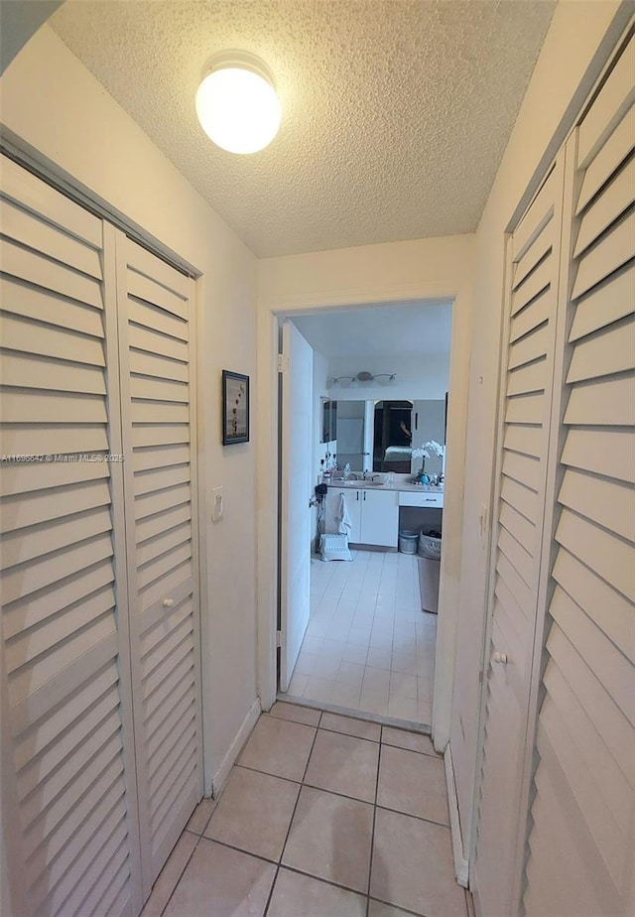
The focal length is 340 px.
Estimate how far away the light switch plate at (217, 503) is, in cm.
135.2
